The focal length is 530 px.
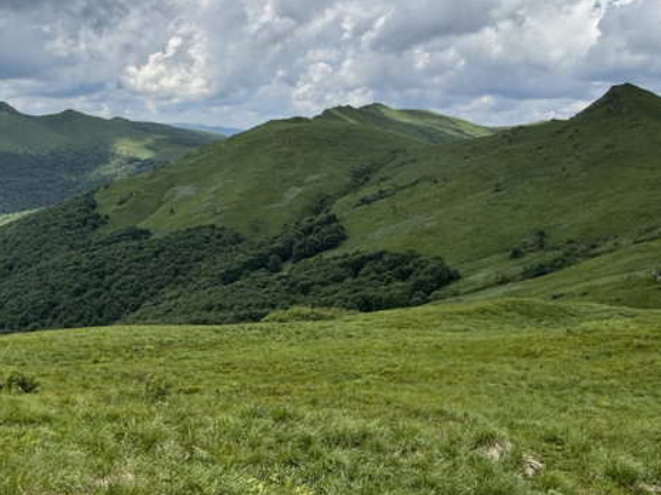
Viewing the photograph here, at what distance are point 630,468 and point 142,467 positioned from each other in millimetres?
12042

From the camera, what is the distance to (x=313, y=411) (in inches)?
679

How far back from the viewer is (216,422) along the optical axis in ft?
49.0

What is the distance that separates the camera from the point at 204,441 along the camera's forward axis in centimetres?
1336

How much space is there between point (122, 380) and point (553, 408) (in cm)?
1955

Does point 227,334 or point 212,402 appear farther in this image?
point 227,334

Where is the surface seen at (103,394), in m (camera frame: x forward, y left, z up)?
(20.15, 8.93, -5.75)

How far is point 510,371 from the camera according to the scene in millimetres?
31893

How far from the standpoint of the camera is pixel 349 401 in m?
21.4

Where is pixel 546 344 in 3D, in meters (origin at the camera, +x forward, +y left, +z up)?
(39.46, -14.66, -6.65)

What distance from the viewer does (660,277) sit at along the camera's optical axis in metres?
72.1

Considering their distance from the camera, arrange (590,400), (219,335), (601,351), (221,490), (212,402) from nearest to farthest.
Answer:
(221,490) < (212,402) < (590,400) < (601,351) < (219,335)

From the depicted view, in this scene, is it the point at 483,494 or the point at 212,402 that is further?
the point at 212,402

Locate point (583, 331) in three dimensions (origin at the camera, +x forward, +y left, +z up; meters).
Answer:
(43.92, -19.07, -6.36)

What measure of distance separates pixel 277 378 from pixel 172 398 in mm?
9362

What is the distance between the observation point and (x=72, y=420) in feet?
46.2

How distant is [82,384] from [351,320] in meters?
39.7

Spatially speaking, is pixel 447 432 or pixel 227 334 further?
pixel 227 334

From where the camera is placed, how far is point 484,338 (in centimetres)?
4412

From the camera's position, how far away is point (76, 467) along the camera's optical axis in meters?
10.0

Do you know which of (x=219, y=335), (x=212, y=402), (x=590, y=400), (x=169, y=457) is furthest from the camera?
(x=219, y=335)

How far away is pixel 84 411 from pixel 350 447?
781cm

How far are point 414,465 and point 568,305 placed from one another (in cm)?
5186
